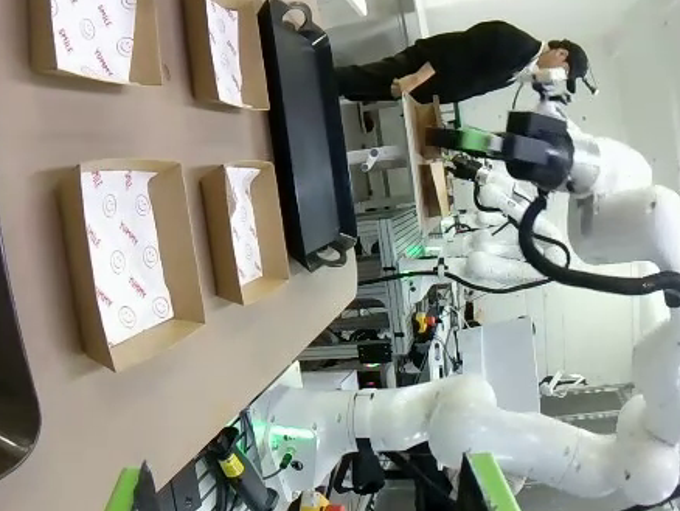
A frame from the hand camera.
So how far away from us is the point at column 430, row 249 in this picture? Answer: Seen from the camera, the point at column 430, row 249 lies at a depth of 294.8cm.
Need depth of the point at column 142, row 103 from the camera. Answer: From the lens, the point at column 142, row 103 is about 47.4cm away.
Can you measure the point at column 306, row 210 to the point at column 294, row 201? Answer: The distance separating the point at column 306, row 210 and the point at column 294, row 201 is roughly 8.4cm.
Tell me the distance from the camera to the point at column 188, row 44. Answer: The point at column 188, row 44 is at a depth of 56.3cm.
